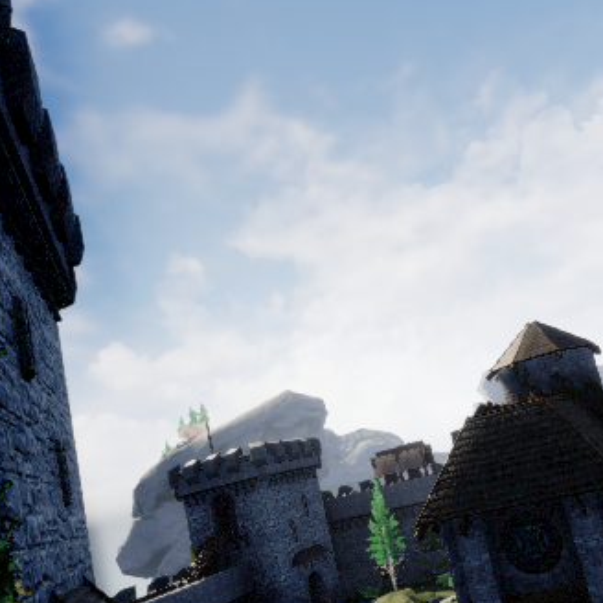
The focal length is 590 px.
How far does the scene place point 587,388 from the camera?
2897 cm

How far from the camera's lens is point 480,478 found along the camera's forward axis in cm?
1895

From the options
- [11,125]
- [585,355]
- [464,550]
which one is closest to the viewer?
[11,125]

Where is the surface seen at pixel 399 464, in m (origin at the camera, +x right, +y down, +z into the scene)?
(11.10, 18.20, 62.74)

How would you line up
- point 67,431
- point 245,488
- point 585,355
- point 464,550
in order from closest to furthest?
point 67,431 → point 464,550 → point 585,355 → point 245,488

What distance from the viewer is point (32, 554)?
33.8ft

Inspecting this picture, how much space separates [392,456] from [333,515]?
9546mm

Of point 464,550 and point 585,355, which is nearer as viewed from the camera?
point 464,550

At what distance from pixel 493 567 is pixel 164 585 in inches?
1602

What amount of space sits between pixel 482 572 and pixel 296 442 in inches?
1681

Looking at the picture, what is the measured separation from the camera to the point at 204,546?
57.2 meters

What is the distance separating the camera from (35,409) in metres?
13.2

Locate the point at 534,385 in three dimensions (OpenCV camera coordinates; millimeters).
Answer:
(12544, 4535, 29670)

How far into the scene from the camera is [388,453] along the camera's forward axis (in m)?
65.1

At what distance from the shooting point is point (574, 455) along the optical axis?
1748 centimetres

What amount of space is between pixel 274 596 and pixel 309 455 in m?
14.4

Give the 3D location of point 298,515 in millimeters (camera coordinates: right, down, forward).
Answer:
(-2, 21540, 57521)

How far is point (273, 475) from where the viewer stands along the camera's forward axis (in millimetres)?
55846

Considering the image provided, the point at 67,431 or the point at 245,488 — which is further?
the point at 245,488

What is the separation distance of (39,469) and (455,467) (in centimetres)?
1321

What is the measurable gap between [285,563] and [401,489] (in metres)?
15.1

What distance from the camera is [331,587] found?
190 ft
